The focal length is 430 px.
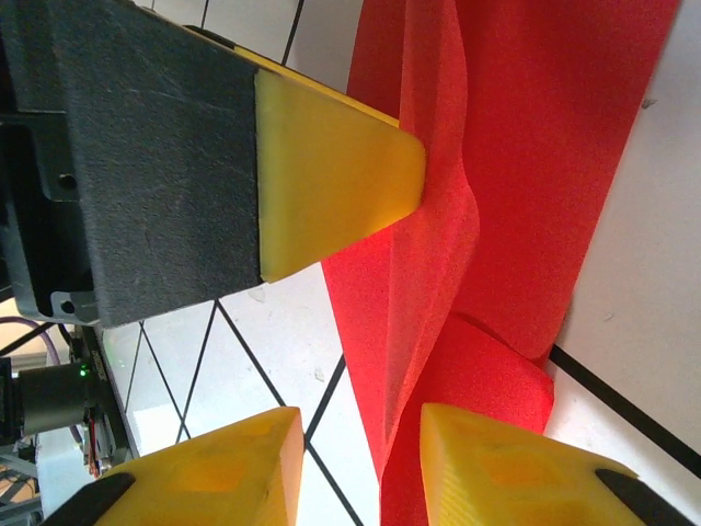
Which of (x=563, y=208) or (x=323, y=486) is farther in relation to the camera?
(x=323, y=486)

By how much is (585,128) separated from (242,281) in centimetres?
8.3

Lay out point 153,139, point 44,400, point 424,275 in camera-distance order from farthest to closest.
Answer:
point 44,400, point 424,275, point 153,139

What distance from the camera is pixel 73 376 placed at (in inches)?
16.69

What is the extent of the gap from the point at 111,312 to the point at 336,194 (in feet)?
0.14

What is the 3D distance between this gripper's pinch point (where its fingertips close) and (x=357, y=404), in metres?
0.07

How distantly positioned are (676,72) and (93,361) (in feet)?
1.65

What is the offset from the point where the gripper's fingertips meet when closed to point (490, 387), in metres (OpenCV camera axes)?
(0.036, -0.002, 0.023)

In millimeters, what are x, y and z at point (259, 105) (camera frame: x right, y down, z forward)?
(-14, -25, 66)

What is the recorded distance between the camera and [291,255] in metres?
0.08

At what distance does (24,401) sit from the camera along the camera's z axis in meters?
0.39

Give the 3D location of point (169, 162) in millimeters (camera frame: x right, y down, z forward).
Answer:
(-27, -15, 64)

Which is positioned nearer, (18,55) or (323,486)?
(18,55)

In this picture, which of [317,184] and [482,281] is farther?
[482,281]

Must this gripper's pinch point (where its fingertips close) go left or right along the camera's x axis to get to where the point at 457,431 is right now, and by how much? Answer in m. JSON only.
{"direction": "right", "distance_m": 0.017}

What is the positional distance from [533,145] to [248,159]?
7.4 cm

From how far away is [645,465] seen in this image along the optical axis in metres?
0.09

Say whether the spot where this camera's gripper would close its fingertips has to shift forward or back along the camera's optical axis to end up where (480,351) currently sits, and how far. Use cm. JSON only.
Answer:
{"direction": "forward", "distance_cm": 2.5}

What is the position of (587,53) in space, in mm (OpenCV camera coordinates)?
(54, -48, 97)

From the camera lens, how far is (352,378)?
15.8 centimetres

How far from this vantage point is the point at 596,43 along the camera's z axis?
9.5 cm

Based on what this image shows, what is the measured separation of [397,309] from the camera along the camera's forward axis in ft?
0.41

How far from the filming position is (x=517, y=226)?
11.0 cm

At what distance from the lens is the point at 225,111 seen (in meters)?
0.06

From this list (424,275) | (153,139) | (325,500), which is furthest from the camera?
(325,500)
